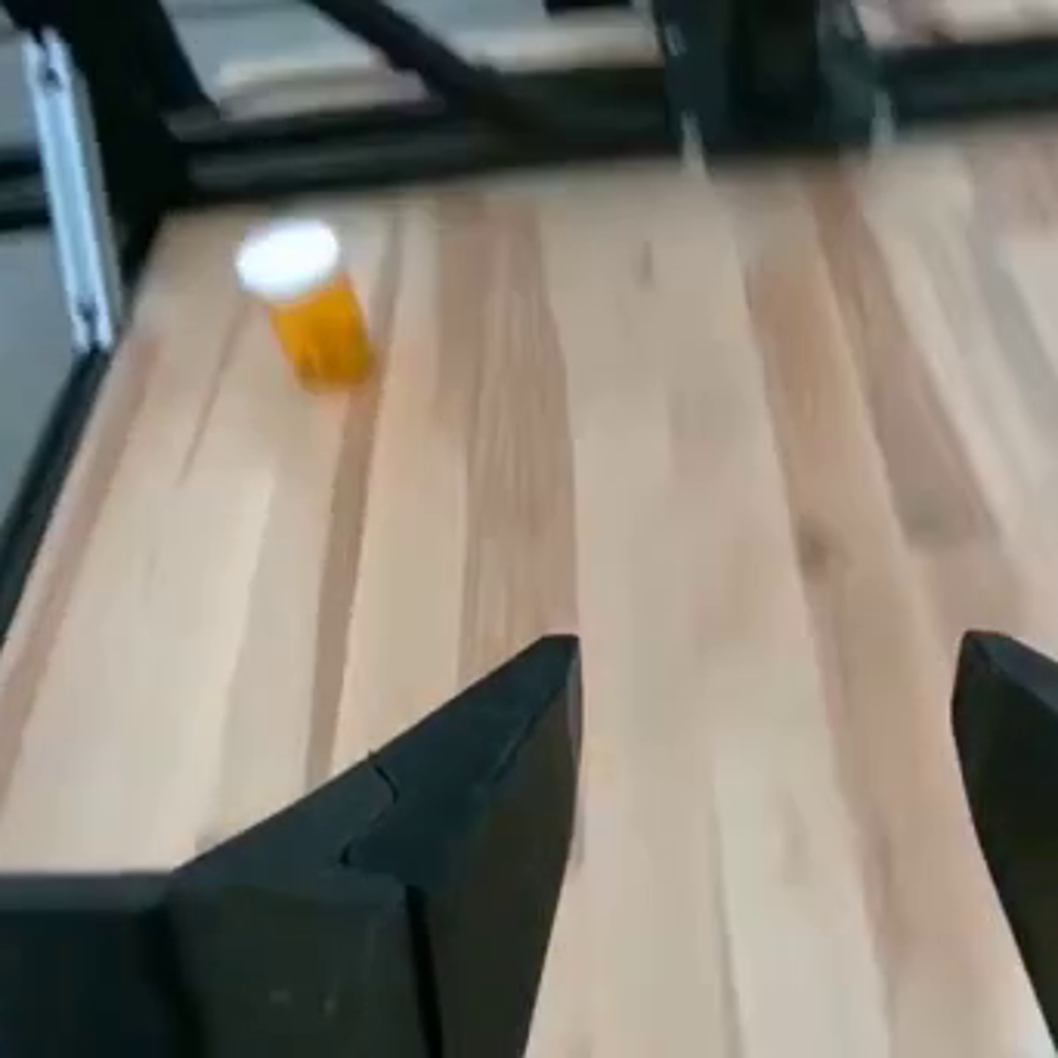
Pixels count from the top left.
> width of the round white cap, in meters? Answer in a sentence.
Width-wise, the round white cap comes in at 0.045 m.
